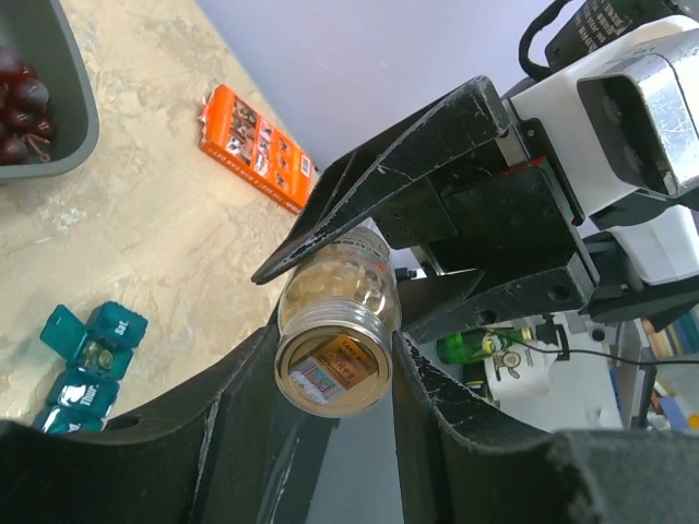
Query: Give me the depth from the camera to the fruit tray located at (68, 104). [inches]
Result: 13.2 in.
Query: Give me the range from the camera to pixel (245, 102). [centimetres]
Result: 56.6 cm.
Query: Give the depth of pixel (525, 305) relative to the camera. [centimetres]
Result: 18.2 cm.
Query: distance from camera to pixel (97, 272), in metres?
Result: 0.366 m.
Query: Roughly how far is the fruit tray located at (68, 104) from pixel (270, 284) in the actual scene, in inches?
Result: 11.2 in.
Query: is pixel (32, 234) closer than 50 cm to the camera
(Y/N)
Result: Y.
